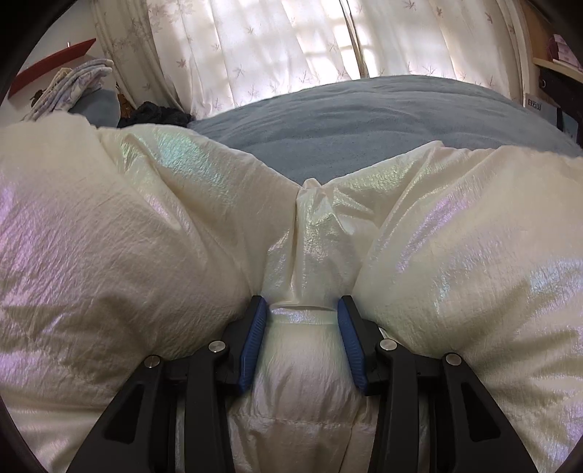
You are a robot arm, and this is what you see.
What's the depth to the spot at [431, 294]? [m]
0.077
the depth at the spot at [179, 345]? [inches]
3.0
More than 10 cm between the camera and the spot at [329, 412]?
Nope
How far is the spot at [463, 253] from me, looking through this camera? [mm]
75
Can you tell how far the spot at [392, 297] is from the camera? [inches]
3.6
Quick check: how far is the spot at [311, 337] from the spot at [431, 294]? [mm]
56
